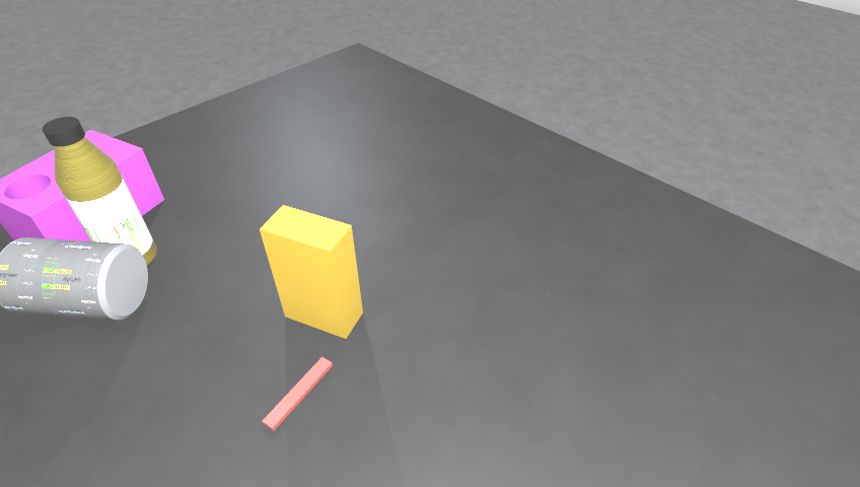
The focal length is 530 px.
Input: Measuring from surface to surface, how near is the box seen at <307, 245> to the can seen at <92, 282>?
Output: approximately 15.0 centimeters
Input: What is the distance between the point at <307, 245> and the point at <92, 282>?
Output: approximately 21.2 centimeters
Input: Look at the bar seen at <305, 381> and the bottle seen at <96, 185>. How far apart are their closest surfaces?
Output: approximately 24.5 centimeters
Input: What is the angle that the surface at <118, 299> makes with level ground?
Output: approximately 90°
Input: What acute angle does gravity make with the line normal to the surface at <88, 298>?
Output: approximately 69°
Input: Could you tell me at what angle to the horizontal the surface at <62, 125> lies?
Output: approximately 0°
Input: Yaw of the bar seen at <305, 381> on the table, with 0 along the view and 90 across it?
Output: approximately 33°
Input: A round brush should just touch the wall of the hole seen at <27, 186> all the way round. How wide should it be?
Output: approximately 4.3 centimeters
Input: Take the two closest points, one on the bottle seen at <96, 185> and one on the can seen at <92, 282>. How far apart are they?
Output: approximately 0.6 centimeters
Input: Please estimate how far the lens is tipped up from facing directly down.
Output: approximately 46°
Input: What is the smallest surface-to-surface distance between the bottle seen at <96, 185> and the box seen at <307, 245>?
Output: approximately 18.2 centimeters
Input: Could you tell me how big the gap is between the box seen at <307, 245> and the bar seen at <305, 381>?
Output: approximately 2.9 centimeters
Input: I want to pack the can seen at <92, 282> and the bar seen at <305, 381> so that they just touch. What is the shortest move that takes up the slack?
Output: approximately 18.5 centimeters
